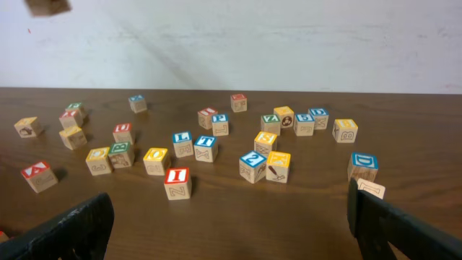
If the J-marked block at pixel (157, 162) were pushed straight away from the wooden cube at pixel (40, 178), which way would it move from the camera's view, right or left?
right
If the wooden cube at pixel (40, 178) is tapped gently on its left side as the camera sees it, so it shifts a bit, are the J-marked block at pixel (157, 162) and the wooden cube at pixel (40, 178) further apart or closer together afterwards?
closer together
